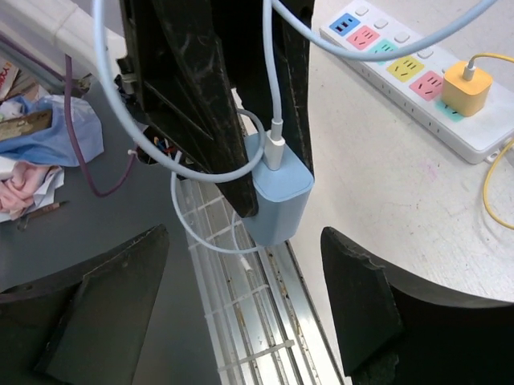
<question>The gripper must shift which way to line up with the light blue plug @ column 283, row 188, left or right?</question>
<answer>Right</answer>
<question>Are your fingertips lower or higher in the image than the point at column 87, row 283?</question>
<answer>Higher</answer>
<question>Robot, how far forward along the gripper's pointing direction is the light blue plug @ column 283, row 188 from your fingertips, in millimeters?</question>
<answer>9 mm</answer>
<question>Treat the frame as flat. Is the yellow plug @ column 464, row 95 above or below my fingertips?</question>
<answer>Above</answer>
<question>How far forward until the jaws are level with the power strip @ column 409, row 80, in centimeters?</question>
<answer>27.9 cm</answer>
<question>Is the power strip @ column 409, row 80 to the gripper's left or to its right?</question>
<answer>Right</answer>
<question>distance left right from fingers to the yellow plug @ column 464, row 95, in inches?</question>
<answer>Right 8.6 in</answer>
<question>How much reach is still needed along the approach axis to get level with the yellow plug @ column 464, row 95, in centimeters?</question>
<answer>20.4 cm</answer>
